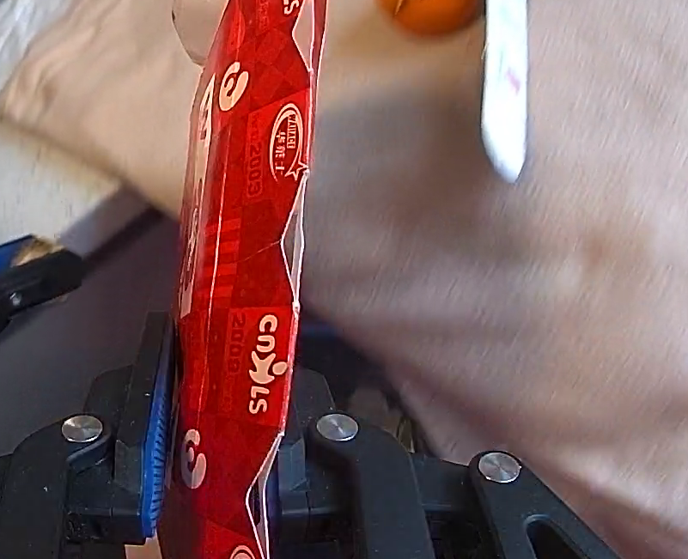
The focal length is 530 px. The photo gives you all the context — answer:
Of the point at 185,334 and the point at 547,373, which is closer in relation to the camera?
the point at 185,334

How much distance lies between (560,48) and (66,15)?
0.34 meters

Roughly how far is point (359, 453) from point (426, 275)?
0.382 ft

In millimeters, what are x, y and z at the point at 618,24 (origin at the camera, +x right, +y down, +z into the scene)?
(126, -99, 187)

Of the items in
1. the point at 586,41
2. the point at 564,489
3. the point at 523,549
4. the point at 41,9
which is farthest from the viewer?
the point at 41,9

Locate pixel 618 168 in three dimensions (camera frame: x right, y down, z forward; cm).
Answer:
(10.2, -3.4, 17.0)

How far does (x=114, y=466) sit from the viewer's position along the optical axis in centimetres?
7.4

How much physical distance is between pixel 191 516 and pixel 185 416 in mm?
18

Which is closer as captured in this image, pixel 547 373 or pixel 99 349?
pixel 547 373

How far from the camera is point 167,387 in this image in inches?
3.62

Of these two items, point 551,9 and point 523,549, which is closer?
point 523,549

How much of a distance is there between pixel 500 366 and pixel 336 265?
2.97 inches

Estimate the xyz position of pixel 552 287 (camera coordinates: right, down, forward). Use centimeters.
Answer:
(7.1, 0.5, 16.9)

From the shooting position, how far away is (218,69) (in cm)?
9.4

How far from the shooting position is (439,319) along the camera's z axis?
184mm

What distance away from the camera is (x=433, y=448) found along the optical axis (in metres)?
0.19

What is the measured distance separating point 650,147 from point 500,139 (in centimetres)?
6.4

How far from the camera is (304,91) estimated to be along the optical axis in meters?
0.08

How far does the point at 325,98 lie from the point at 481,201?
0.09 m

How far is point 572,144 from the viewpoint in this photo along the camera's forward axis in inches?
7.05

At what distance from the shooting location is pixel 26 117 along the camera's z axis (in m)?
0.30

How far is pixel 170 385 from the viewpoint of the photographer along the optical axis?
94 millimetres

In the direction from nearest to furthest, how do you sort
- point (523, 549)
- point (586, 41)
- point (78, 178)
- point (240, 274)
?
point (523, 549)
point (240, 274)
point (586, 41)
point (78, 178)
